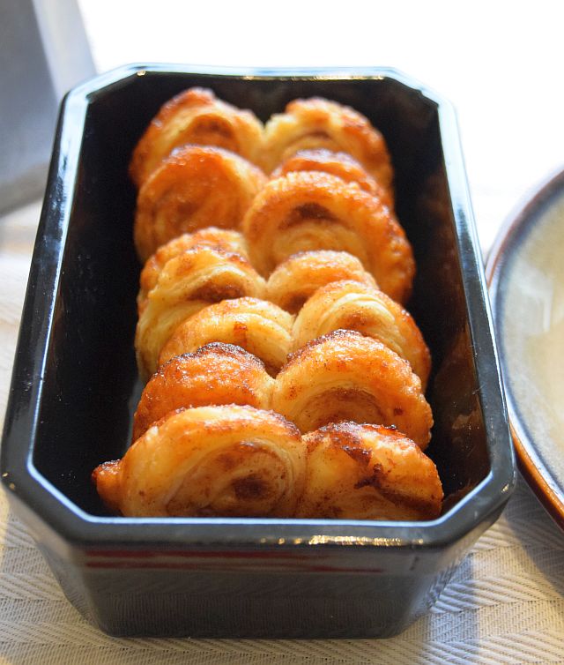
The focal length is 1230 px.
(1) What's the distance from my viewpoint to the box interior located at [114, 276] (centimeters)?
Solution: 34.7 centimeters
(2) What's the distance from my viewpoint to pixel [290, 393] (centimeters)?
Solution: 28.3 centimeters
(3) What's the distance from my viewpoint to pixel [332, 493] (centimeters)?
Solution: 27.2 centimeters
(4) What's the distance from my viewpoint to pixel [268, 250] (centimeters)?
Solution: 33.4 centimeters
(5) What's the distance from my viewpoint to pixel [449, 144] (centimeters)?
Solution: 34.0 centimeters
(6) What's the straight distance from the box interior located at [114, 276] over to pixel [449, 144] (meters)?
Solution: 0.101 meters
